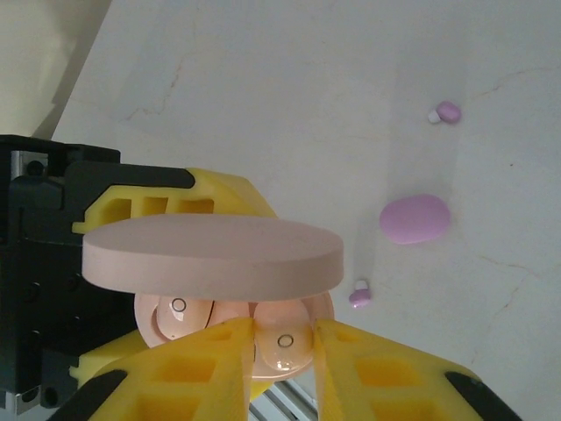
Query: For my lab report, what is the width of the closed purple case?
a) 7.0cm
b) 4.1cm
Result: b)
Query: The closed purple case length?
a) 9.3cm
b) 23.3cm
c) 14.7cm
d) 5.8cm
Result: d)
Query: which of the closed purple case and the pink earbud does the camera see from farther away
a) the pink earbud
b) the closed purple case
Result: b)
